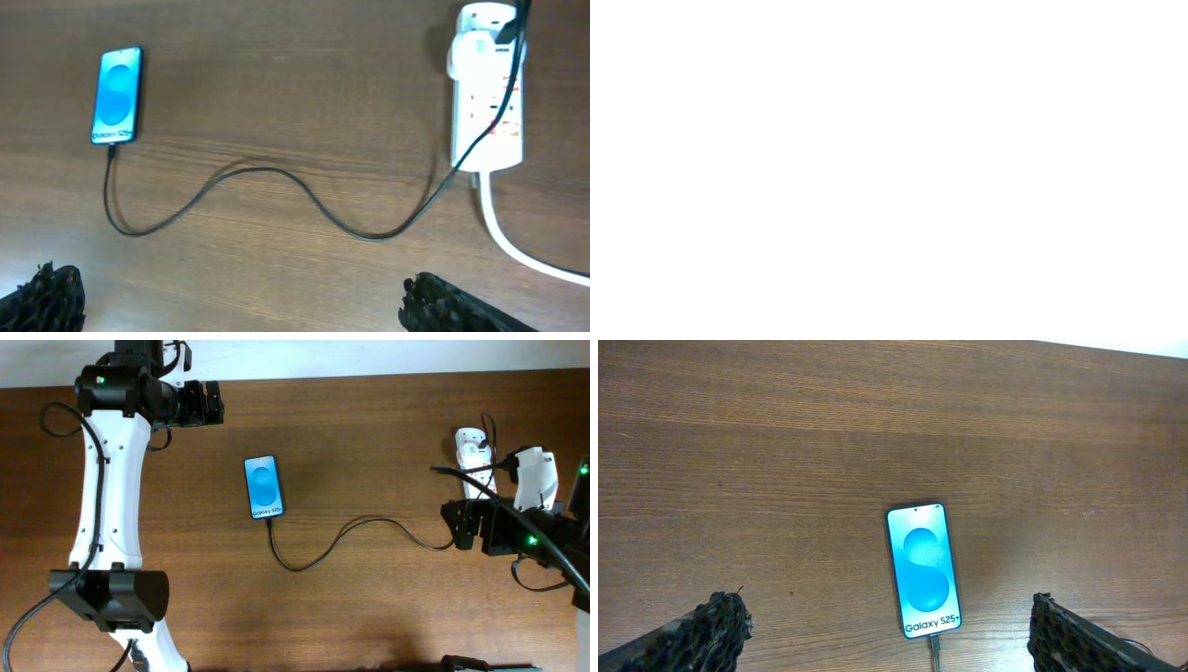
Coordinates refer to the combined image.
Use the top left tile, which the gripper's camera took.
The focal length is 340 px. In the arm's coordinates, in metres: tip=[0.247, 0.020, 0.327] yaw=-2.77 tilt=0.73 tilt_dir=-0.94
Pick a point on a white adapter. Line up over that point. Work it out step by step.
White adapter: at (480, 51)
Spot straight below the gripper: (313, 264)
Error right in the picture ≈ 0.195 m
Error up in the picture ≈ 0.227 m
Picture right, in the arm's axes = (cos(yaw), sin(yaw)) = (cos(-2.77), sin(-2.77)) = (-0.932, -0.363)
Picture up, in the arm's axes = (-sin(yaw), cos(yaw)) = (0.363, -0.932)
Move = error right * picture right + error up * picture up = 0.195 * (-0.932, -0.363) + 0.227 * (0.363, -0.932) = (-0.099, -0.282) m
New position = tip + move = (0.247, 0.020) + (-0.099, -0.282) = (0.148, -0.262) m
Distance to move = sqrt((-0.099)^2 + (-0.282)^2) = 0.299 m
Lined up to begin with (within 0.02 m)? 0.299 >= 0.02, so no
